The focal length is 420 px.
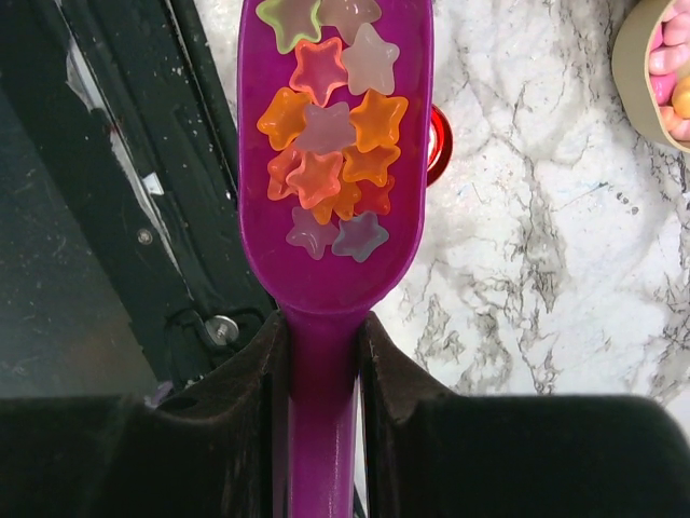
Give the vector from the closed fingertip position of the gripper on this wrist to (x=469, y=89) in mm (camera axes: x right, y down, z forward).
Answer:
(87, -135, 131)

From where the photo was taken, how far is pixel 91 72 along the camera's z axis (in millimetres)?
277

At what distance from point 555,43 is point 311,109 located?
8.58 inches

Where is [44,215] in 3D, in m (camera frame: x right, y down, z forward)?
(-0.231, -0.036, 0.318)

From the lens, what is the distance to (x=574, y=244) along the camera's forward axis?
328mm

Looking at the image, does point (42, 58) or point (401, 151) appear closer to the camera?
point (401, 151)

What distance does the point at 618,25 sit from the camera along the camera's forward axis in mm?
262

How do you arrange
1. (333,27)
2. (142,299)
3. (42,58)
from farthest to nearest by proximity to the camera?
(142,299)
(42,58)
(333,27)

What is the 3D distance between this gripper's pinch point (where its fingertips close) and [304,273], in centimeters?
2.3

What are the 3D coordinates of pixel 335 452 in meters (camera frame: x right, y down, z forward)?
(-0.004, 0.063, 0.138)

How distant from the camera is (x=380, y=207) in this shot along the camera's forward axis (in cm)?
13.4

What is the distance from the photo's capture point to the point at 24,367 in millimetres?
379

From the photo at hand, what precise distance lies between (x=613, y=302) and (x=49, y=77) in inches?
17.89

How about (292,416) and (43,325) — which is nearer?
(292,416)

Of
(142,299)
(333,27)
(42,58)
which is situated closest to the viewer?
(333,27)

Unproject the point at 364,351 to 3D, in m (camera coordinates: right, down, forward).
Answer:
(0.004, 0.023, 0.109)

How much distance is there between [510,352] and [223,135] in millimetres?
297

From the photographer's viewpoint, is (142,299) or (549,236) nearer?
(549,236)

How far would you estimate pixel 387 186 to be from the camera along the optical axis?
0.437ft

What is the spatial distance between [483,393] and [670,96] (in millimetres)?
273

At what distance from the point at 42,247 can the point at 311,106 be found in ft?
0.999

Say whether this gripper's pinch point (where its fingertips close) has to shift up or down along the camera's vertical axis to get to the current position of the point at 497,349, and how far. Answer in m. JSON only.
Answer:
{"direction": "down", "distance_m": 0.057}

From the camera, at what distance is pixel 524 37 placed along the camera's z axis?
266 mm

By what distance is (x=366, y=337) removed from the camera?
4.65 inches

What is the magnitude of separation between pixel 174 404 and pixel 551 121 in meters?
0.300

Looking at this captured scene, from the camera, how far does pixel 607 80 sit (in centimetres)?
27.6

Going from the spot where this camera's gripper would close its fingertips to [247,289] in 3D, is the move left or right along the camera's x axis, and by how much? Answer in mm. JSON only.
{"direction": "left", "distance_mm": 77}
